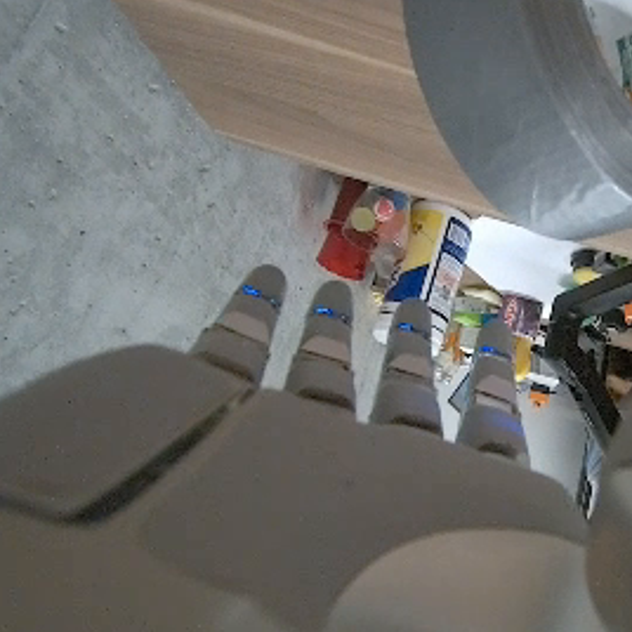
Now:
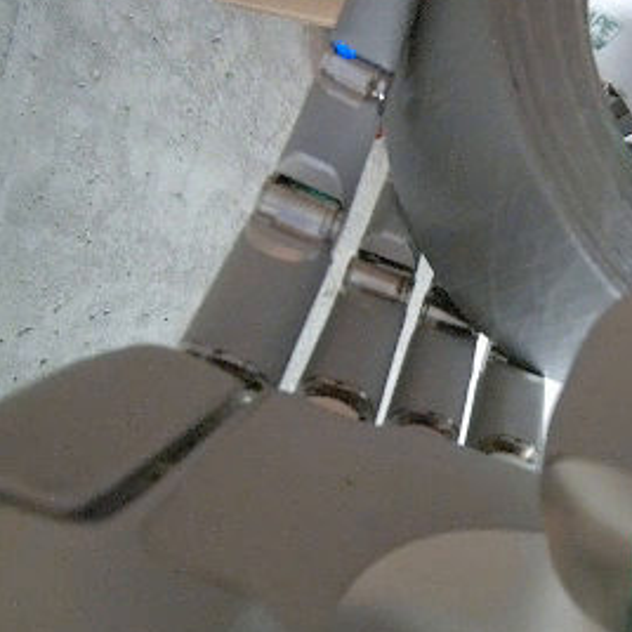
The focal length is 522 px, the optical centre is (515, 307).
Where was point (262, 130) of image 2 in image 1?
[236, 263]
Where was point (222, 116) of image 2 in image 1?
[195, 247]
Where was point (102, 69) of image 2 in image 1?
[62, 188]
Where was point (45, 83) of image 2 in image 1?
out of view
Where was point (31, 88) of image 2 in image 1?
out of view
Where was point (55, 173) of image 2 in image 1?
out of view
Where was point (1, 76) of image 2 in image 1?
out of view
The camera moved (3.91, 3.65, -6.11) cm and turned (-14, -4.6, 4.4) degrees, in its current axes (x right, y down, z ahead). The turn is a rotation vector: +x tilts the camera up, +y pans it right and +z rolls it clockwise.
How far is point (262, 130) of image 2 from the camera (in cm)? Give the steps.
Same point in image 1: (236, 263)
Lens distortion: small, but non-square pixels can throw off triangulation
Estimated depth ~ 69.0 cm
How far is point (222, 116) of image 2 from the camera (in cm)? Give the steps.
Same point in image 1: (195, 247)
Lens distortion: small, but non-square pixels can throw off triangulation
Estimated depth ~ 60.2 cm
